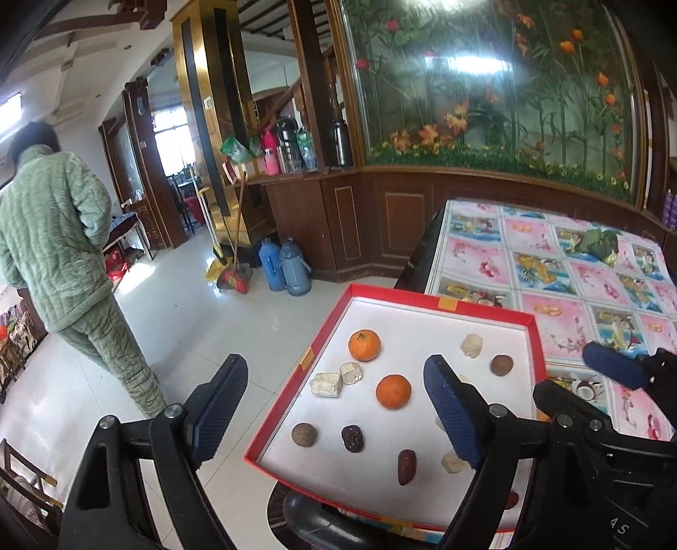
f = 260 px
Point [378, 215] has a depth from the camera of 1.5 metres.
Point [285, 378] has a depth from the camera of 1.2 metres.
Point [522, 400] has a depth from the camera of 0.2 metres.
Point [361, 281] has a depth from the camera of 1.7 metres.
